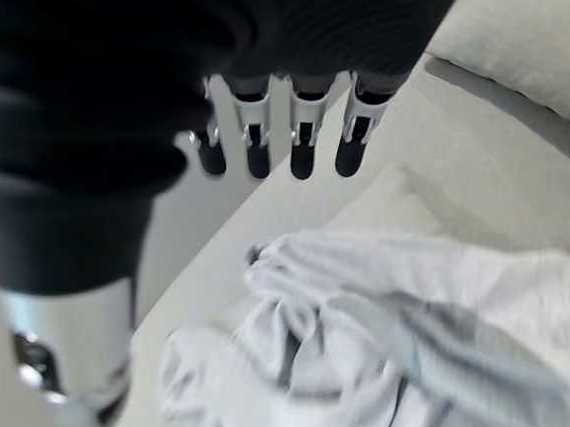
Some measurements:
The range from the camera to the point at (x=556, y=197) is 39.3 centimeters.
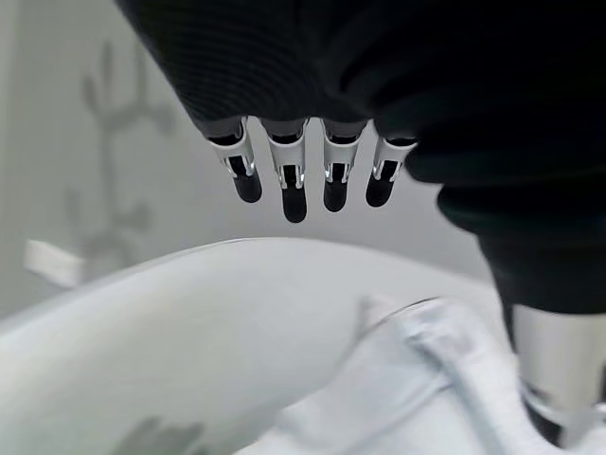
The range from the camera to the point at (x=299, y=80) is 6.5 centimeters.
